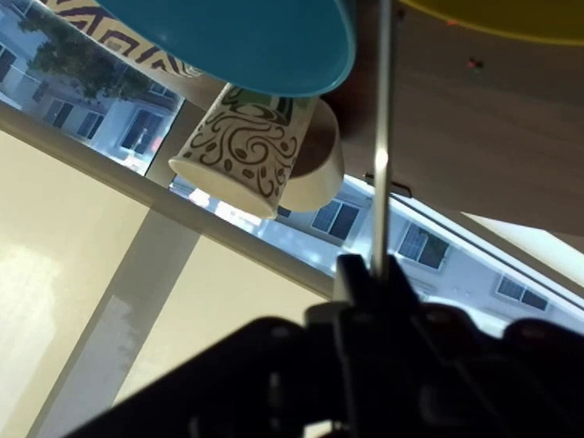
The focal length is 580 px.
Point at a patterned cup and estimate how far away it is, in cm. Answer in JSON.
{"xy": [236, 157], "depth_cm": 38.0}
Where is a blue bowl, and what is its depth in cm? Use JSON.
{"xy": [240, 4], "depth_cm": 32.9}
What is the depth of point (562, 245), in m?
1.014
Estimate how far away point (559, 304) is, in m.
1.237
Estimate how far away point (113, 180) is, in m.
0.883
